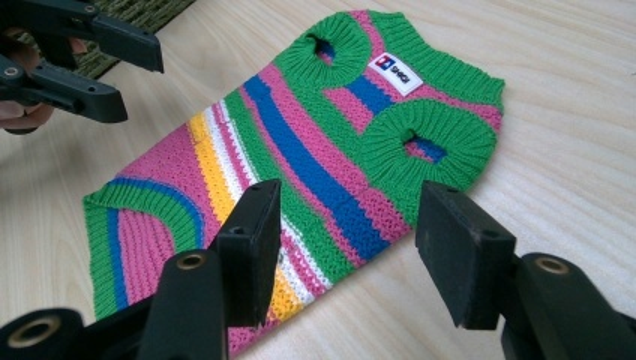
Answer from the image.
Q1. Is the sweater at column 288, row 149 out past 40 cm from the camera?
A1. Nope

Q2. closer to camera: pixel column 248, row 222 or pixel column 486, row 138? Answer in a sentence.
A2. Pixel column 248, row 222 is the nearer one.

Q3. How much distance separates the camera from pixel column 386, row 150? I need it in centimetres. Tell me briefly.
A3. Estimated at 17.2 cm.

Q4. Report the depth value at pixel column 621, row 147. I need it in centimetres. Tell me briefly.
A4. Looks like 14.3 cm.

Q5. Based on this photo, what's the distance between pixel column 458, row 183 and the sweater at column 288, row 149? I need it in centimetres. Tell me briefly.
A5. Estimated: 9.6 cm.

